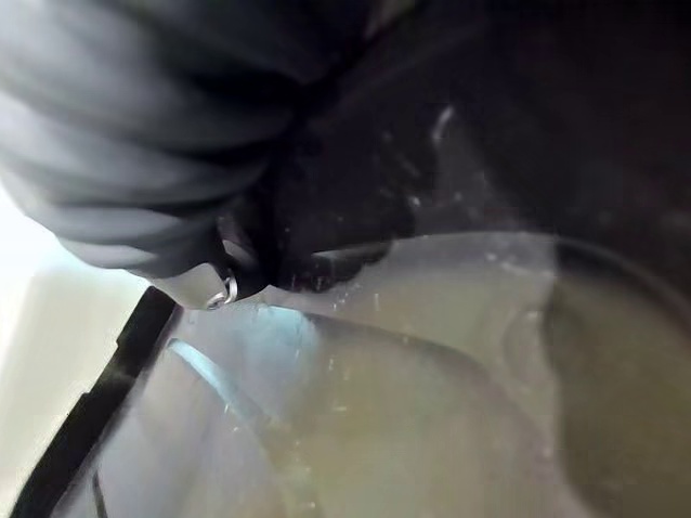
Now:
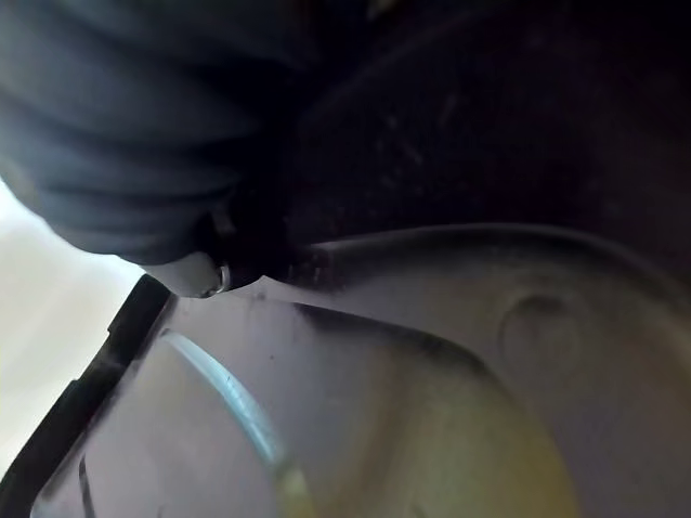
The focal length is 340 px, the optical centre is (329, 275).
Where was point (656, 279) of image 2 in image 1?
on the gripper
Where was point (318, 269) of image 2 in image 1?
moved
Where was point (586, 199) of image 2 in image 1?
moved
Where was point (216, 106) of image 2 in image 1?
on the gripper
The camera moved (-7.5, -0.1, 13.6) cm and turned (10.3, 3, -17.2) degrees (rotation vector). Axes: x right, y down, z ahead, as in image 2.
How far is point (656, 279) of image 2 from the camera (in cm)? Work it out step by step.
In image 1: it moves with the camera, so can't triangulate
Depth ~ 6.5 cm
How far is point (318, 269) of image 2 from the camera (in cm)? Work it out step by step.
In image 1: it moved, so can't triangulate
Depth ~ 11.9 cm
